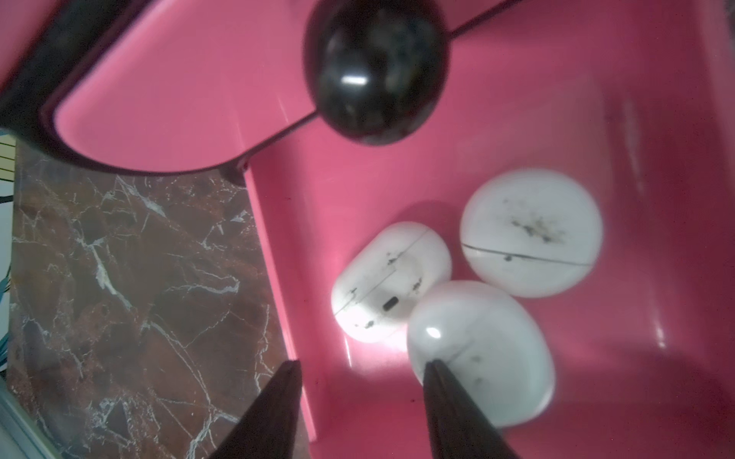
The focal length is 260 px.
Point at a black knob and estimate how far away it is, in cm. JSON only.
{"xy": [376, 45], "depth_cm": 4.6}
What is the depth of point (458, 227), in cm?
12.7
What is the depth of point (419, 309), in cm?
9.8
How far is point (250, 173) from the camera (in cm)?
13.0
